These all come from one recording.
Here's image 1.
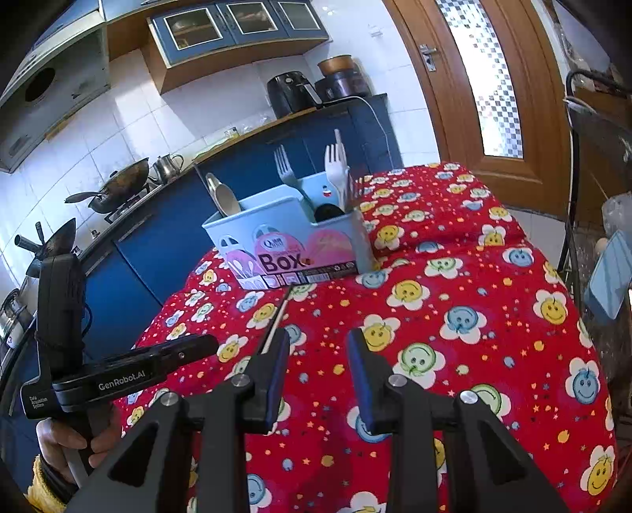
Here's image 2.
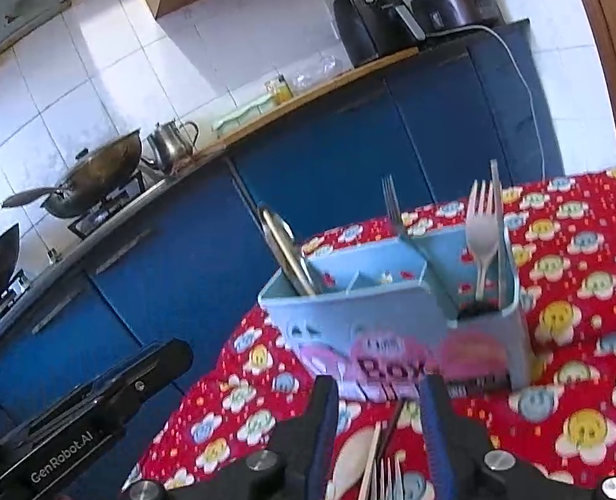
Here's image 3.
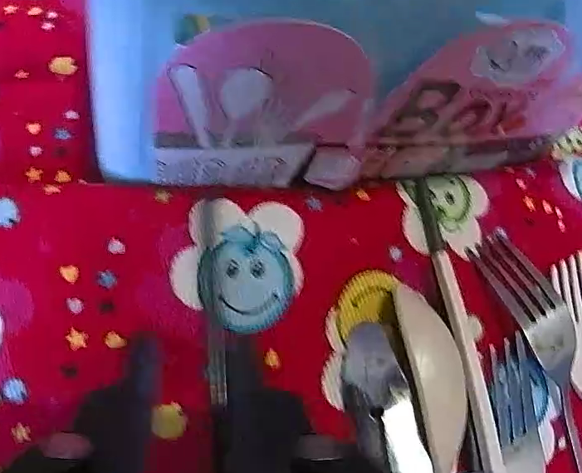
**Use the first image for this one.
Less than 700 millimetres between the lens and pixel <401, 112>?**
no

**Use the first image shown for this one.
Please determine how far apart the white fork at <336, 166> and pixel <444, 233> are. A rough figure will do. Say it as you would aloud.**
one hundred fifty-four millimetres

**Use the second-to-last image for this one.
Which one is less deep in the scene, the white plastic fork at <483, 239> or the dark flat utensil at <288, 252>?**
the white plastic fork

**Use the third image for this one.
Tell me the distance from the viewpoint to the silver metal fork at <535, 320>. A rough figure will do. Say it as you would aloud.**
one hundred fifty millimetres

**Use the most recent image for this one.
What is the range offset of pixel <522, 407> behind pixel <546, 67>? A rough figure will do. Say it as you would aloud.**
twenty-one millimetres

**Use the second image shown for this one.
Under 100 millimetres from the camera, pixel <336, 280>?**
no

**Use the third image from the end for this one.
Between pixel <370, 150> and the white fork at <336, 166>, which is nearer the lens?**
the white fork at <336, 166>

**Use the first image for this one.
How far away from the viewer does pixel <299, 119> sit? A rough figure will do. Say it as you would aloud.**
nine hundred seven millimetres

